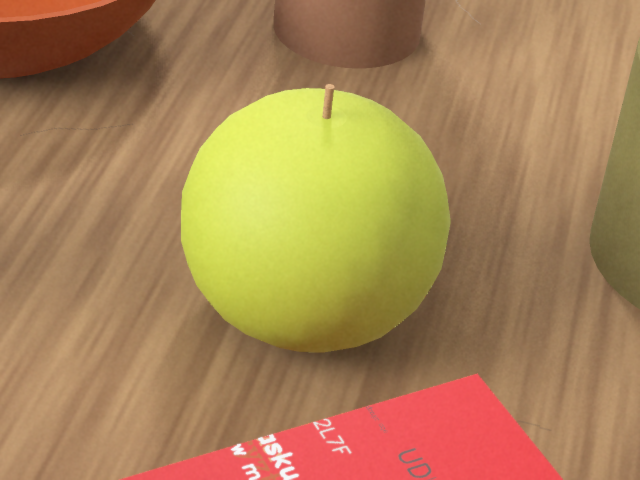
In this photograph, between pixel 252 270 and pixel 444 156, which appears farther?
pixel 444 156

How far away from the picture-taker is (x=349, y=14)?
1.918ft

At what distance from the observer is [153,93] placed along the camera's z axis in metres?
0.573

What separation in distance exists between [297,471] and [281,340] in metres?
0.096

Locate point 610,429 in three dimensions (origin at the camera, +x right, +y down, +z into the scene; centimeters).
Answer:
(8.6, 5.6, 45.3)

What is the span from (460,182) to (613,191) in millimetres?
66

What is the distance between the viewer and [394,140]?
437mm

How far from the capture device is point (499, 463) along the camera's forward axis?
1.175 ft

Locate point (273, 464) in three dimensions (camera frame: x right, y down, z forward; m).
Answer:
(-0.011, 0.051, 0.351)

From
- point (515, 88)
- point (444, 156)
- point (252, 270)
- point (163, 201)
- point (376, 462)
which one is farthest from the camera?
point (515, 88)

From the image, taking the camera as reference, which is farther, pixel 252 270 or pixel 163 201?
pixel 163 201

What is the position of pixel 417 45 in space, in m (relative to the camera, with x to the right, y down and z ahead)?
(0.039, -0.078, 0.617)

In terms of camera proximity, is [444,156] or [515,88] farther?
[515,88]

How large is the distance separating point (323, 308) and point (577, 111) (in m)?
0.201

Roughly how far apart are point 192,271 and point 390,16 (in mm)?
181

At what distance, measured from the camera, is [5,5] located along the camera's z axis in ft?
1.986

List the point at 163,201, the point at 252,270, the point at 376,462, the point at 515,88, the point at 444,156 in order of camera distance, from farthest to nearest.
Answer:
the point at 515,88 → the point at 444,156 → the point at 163,201 → the point at 252,270 → the point at 376,462

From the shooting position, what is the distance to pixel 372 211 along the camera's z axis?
423 mm

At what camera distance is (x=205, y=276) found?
1.444ft

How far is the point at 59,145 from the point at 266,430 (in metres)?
0.154

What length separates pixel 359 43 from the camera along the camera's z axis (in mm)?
593

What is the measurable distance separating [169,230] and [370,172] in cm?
10.6

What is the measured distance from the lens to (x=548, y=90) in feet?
1.968
